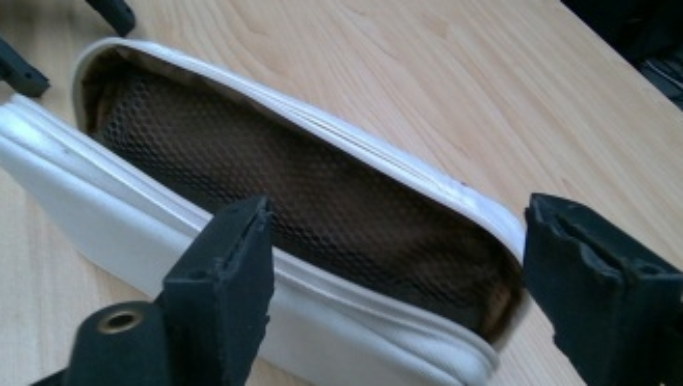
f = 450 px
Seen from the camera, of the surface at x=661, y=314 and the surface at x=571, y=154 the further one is the surface at x=571, y=154.
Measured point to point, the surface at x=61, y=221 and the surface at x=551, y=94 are 372 mm apart.
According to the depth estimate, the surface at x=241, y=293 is 76 mm from the camera.
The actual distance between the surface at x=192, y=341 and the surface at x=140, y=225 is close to 88 mm.
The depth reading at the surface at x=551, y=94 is 387 mm.
